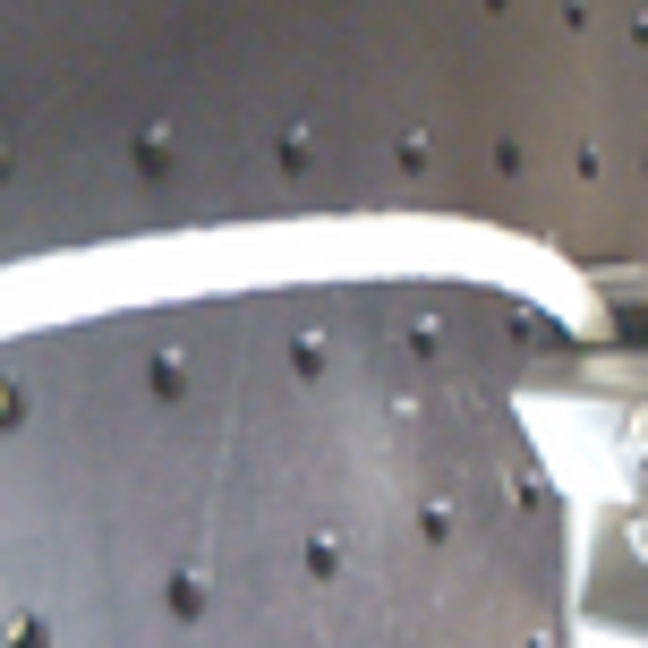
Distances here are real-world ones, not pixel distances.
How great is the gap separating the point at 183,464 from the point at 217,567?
1.3cm

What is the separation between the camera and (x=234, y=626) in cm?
13.3

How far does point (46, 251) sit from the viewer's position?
11.9 cm

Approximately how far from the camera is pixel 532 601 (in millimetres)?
169

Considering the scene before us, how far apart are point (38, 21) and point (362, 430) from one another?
0.071 metres

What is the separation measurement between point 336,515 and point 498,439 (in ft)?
0.125

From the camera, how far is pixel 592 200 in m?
0.183

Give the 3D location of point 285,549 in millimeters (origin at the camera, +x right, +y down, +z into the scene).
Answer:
(-6, 27, 138)

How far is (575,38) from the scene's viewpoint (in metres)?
0.184

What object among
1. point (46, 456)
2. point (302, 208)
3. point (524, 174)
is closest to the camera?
point (46, 456)

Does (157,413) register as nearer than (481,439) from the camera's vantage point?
Yes

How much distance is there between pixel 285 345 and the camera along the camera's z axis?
141mm

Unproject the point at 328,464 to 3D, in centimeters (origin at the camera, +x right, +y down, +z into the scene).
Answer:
(0.1, 1.7, 14.4)

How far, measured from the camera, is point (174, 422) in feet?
0.424

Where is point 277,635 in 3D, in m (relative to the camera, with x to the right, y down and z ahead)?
(-0.007, 0.036, 0.137)

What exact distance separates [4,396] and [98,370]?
0.014m

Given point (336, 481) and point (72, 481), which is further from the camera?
point (336, 481)

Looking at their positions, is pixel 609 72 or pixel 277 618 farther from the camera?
pixel 609 72

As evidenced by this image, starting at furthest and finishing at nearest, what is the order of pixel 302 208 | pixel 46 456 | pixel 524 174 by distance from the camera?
1. pixel 524 174
2. pixel 302 208
3. pixel 46 456

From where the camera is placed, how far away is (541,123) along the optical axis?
17.6cm

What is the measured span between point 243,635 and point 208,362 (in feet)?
0.104

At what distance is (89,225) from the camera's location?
123mm
